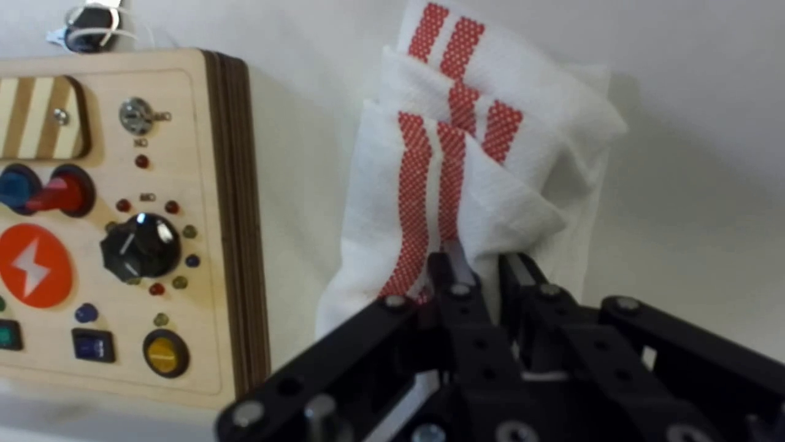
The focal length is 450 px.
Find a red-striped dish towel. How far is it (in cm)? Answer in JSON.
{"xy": [492, 123], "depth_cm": 14.5}
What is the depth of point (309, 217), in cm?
20.4
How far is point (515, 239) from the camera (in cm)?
14.6
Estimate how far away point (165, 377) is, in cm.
20.8
